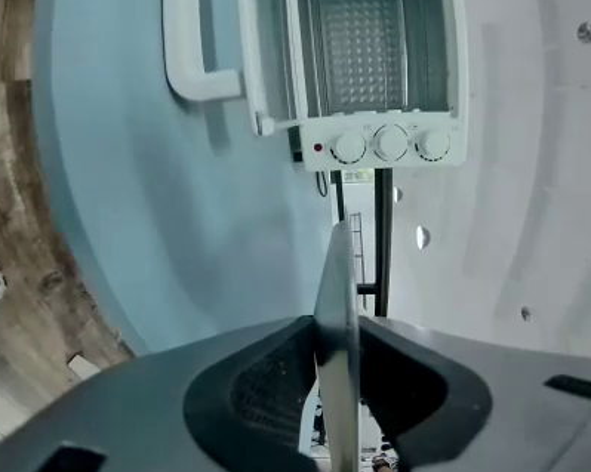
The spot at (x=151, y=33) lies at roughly 3.3 inches from the camera.
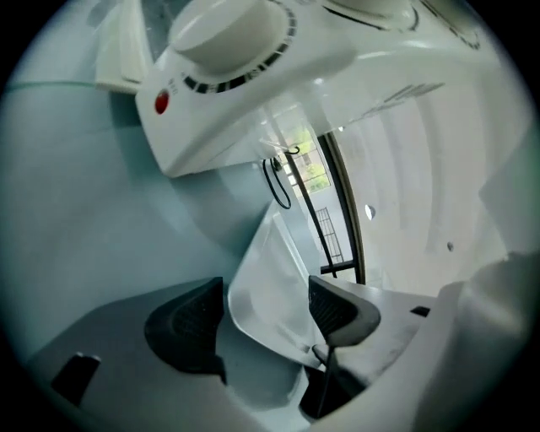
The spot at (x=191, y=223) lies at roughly 3.8 inches from the camera.
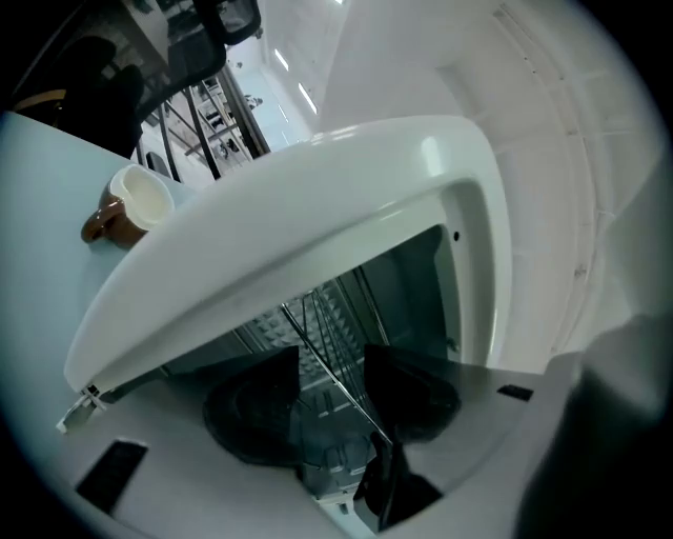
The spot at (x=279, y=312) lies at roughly 11.1 inches from the camera.
